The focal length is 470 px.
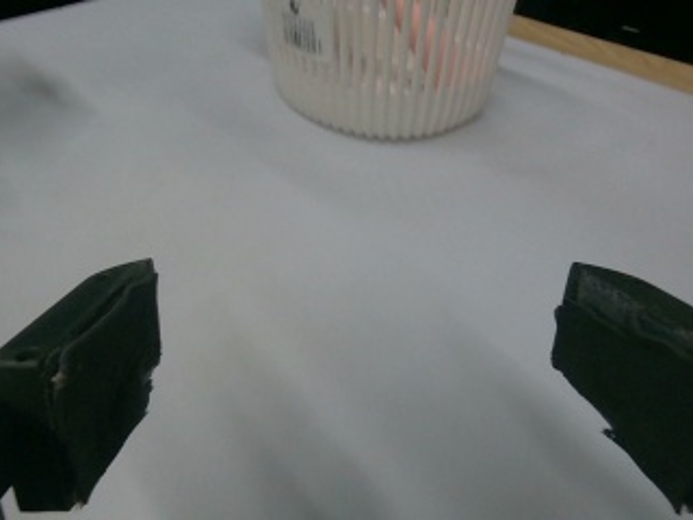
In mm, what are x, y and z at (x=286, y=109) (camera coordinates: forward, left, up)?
(308, 40, 99)

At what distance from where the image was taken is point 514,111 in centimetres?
30.5

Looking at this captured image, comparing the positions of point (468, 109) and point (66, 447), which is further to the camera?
point (468, 109)

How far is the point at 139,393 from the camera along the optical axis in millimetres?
79

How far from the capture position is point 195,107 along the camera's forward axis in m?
0.310

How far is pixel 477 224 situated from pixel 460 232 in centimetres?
1.1

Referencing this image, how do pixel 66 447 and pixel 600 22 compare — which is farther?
pixel 600 22

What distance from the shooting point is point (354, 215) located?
0.235m

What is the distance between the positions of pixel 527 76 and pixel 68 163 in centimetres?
30.6

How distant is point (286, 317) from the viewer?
7.53 inches

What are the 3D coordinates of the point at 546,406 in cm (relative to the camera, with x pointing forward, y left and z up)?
(16.7, -6.9, -5.0)

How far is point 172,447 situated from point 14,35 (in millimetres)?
434

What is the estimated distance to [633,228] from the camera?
9.05 inches

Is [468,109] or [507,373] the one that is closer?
[507,373]

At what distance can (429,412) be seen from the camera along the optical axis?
0.540 ft

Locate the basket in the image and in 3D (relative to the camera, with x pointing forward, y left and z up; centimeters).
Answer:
[386,59], at (23.9, -2.0, 10.1)

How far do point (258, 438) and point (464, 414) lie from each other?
70mm

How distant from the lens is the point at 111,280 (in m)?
0.077
